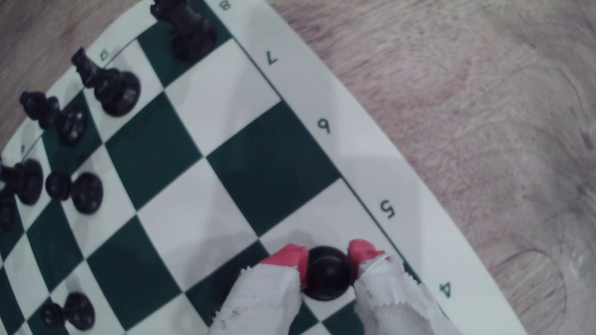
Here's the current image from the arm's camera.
The surface at (172, 230) sits 5.5 inches from the camera.
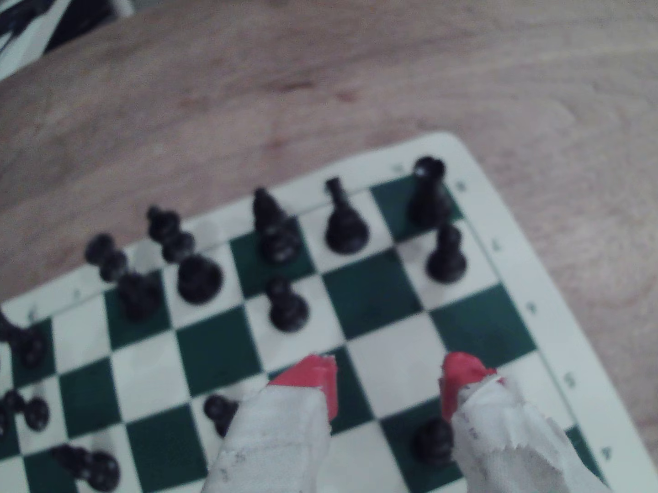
The surface at (327, 157) sits 12.0 inches from the camera.
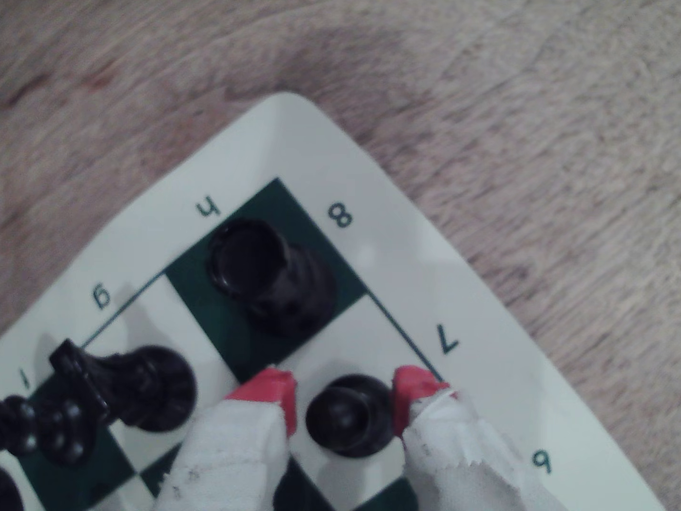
The surface at (487, 379) sits 4.9 inches from the camera.
